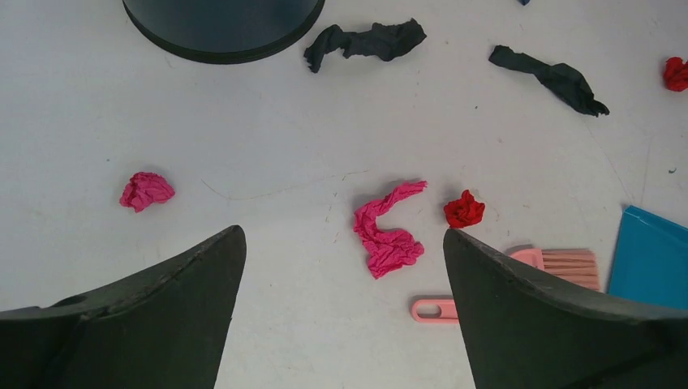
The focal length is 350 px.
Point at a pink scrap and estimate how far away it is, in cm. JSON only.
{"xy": [149, 190], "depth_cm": 31.7}
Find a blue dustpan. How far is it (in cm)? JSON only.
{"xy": [648, 279], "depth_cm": 35.0}
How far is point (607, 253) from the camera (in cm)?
35.7
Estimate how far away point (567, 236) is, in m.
0.36
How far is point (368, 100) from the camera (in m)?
0.38
